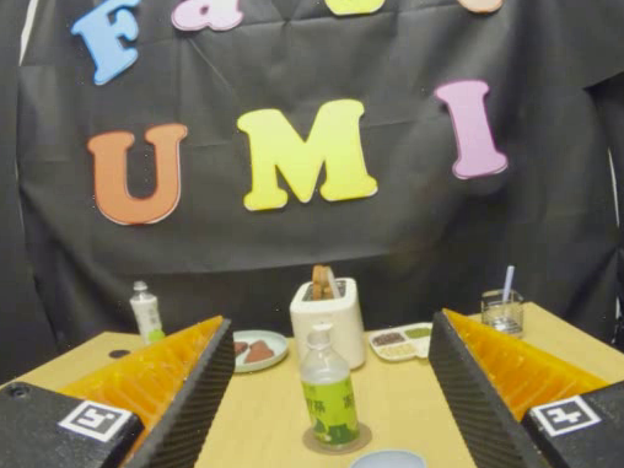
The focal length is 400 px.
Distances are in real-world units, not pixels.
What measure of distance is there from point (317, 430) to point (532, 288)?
804mm

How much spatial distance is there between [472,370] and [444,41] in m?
1.129

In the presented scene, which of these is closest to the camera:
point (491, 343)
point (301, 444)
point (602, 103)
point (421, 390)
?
point (491, 343)

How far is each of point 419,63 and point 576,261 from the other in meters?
0.809

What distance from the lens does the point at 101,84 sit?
1.002 meters

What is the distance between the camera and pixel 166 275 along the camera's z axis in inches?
39.53

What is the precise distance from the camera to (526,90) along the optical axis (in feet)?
3.134

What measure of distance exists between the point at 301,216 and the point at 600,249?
2.949 feet

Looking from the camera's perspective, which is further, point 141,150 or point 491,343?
point 141,150

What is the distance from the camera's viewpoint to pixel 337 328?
2.288 ft

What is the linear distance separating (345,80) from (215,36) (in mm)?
420

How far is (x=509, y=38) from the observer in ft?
3.037

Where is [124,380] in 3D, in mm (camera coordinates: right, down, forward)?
(-56, 55, 104)

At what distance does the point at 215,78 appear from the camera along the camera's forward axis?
1002 millimetres

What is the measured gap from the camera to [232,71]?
3.279 ft

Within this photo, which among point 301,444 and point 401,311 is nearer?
point 301,444

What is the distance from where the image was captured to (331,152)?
3.269ft

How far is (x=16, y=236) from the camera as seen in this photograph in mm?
926

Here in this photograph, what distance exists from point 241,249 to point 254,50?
2.073ft

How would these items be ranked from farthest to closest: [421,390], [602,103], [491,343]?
[602,103] > [421,390] > [491,343]

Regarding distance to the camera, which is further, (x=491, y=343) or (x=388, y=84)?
(x=388, y=84)

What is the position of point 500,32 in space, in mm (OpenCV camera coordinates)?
(570, -661, 932)

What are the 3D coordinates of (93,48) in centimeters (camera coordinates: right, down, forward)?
(-71.6, -64.0, 99.2)
